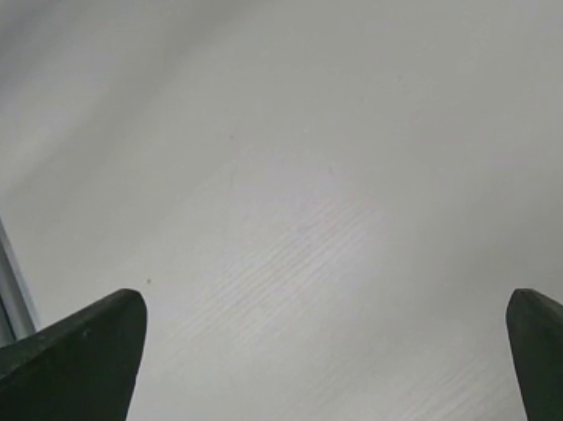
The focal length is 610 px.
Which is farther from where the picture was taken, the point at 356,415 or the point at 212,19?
the point at 212,19

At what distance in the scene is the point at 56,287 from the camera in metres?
0.47

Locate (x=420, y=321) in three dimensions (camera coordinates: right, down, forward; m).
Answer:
(0.079, 0.063, 0.340)

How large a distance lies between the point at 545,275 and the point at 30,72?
48.2 cm

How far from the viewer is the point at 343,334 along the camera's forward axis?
357 millimetres

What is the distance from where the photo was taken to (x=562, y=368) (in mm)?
112

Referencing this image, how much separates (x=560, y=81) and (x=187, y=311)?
0.28 metres

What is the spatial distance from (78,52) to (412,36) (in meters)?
0.31

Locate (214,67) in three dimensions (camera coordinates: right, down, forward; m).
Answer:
(-0.051, -0.111, 0.484)

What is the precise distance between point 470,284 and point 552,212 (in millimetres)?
61

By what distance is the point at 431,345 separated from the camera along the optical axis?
33.3 centimetres

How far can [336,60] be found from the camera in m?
0.44

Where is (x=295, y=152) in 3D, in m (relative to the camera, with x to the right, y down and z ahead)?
(0.010, -0.040, 0.421)

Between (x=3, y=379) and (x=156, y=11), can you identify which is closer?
(x=3, y=379)

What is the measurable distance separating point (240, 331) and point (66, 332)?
27.8 centimetres

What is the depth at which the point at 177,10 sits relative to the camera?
0.53m

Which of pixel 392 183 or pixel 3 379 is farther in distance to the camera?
pixel 392 183

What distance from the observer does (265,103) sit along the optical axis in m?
0.45

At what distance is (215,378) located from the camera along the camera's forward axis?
383mm

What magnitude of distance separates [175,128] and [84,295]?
14.0cm

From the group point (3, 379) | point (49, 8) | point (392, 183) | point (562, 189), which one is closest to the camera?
point (3, 379)

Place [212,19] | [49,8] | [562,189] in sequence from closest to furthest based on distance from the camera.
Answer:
[562,189]
[212,19]
[49,8]

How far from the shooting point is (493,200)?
348mm
